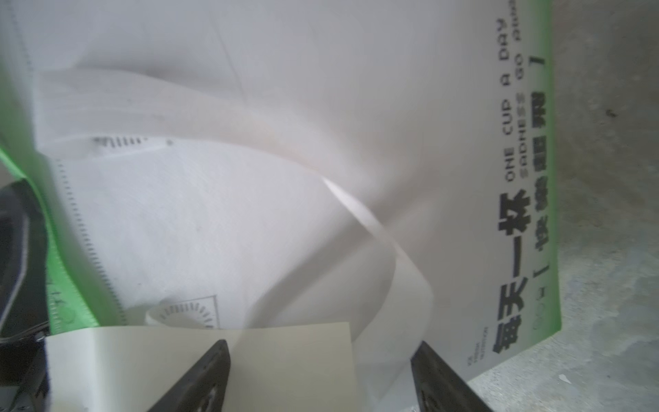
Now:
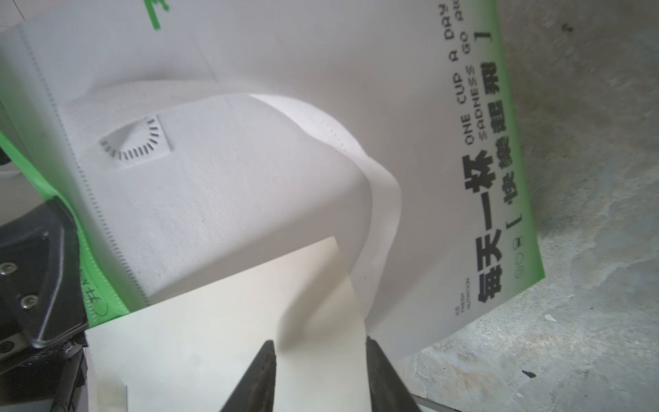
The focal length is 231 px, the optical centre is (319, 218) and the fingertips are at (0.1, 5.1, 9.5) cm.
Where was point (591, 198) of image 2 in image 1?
[618, 270]
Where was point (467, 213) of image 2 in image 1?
[496, 255]
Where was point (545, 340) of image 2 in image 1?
[557, 400]
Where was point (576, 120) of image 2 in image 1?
[611, 195]
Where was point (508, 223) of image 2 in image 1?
[535, 272]
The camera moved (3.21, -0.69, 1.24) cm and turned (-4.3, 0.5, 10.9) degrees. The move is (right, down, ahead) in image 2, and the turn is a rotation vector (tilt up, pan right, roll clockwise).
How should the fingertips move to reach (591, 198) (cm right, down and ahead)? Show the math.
Match in image 1: (618, 270)
Lens distortion: small
With the camera's turn undone = (618, 270) rotated by (4.3, -0.5, -10.9) degrees = (614, 196)
Parallax in x = 614 - 591 = 23 px
Pixels from centre = 614 - 319 = 295 px
Depth = (focal length * move right - pixels from centre * move ahead) / parallax = (231 * 3.21 - 295 * 1.24) / 23 = (741.51 - 365.8) / 23 = 375.71 / 23 = 16.3 cm
Right of the camera ~ 19.3 cm
Down from the camera ~ -1.3 cm
Offset = (right, down, depth) - fingertips = (19.3, -1.3, 16.3) - (0.1, 5.1, 9.5) = (19.2, -6.4, 6.8) cm
Would the fingertips close on that exact spot? no
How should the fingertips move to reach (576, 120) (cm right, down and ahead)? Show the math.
Match in image 1: (611, 195)
Lens distortion: small
With the camera's turn undone = (611, 195) rotated by (4.3, -0.5, -10.9) degrees = (600, 122)
Parallax in x = 600 - 576 = 24 px
Pixels from centre = 600 - 319 = 281 px
Depth = (focal length * move right - pixels from centre * move ahead) / parallax = (231 * 3.21 - 281 * 1.24) / 24 = (741.51 - 348.44) / 24 = 393.07 / 24 = 16.4 cm
Right of the camera ~ 18.3 cm
Down from the camera ~ -6.5 cm
Offset = (right, down, depth) - fingertips = (18.3, -6.5, 16.4) - (0.1, 5.1, 9.5) = (18.2, -11.6, 6.9) cm
Would the fingertips close on that exact spot? no
